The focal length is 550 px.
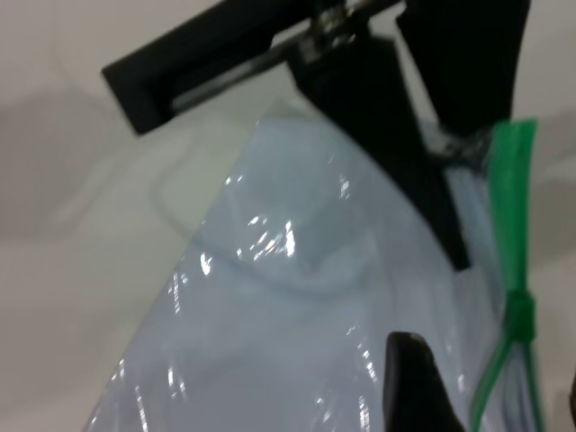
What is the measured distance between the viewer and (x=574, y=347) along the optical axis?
0.191 m

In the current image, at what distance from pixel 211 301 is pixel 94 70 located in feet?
0.552

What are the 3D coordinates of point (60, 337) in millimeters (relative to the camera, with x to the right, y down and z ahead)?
(-107, 56, 267)

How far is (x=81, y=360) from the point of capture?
0.259 m

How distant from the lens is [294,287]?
0.800 ft

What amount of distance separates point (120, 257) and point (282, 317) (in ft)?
0.294

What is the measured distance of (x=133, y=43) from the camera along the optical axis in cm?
32.8

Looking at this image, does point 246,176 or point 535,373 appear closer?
point 535,373

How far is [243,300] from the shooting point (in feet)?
0.820

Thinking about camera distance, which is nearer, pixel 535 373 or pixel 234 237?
pixel 535 373

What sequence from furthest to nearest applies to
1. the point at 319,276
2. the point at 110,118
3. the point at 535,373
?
the point at 110,118 → the point at 319,276 → the point at 535,373

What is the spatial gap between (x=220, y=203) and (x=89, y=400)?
0.109 meters

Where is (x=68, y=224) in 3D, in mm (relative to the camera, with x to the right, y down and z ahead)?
(-113, 2, 291)

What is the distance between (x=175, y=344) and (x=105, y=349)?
3.4 centimetres

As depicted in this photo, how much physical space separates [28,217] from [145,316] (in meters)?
0.099

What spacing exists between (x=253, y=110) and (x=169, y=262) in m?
0.087

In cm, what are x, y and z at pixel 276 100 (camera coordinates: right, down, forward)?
(-0.3, -6.1, 27.8)

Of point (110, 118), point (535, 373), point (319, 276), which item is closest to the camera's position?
point (535, 373)

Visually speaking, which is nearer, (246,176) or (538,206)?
(538,206)

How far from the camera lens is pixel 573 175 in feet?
0.692

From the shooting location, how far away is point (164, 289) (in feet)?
0.859

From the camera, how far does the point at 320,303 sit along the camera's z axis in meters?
0.237

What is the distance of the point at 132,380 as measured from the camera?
252mm
